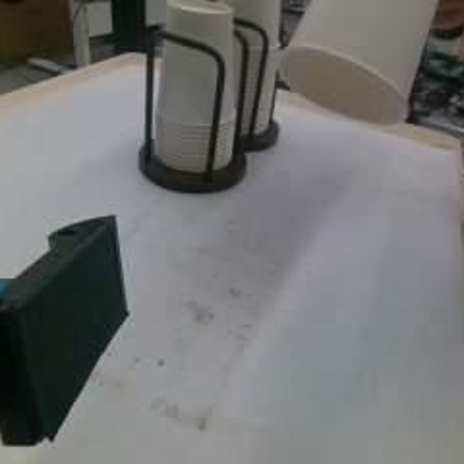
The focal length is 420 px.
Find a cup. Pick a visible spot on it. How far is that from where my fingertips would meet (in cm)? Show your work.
Where the fingertips would meet: pixel (304, 255), depth: about 11.2 cm
Cup: pixel (350, 57), depth: about 18.2 cm
Forward = object depth - fingertip depth = 18.2 - 11.2 = 7.0 cm
Right of the fingertips: about 2.7 cm
Down from the fingertips: about -8.2 cm
Straight-line distance = sqrt(forward^2 + right^2 + down^2) = sqrt(7.0^2 + 2.7^2 + (-8.2)^2) = 11.1 cm
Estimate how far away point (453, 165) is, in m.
0.539
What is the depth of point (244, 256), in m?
0.327
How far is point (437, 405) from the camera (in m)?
0.245
